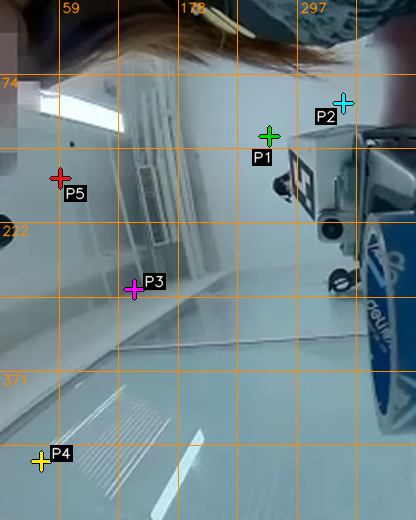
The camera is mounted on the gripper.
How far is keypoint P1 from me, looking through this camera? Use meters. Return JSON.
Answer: {"result_m": 3.45}
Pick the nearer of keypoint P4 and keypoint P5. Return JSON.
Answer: {"result": "keypoint P4"}
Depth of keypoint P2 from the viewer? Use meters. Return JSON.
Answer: {"result_m": 3.06}
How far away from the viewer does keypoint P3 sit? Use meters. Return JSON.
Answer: {"result_m": 3.67}
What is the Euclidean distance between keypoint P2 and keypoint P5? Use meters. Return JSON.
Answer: {"result_m": 3.11}
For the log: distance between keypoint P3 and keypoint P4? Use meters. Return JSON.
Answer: {"result_m": 2.93}
